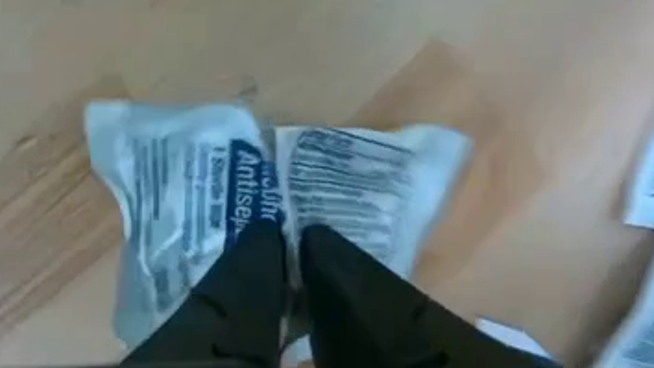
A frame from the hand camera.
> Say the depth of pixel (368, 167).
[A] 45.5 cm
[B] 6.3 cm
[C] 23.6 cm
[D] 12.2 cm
D
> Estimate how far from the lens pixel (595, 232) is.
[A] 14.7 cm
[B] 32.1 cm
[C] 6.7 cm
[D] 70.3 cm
A
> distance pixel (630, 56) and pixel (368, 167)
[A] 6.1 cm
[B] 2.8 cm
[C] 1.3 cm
A
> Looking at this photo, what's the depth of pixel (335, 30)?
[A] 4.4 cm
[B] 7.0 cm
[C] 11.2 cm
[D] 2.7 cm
C
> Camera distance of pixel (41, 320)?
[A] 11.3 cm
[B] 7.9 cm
A
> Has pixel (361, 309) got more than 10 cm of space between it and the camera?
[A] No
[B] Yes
A
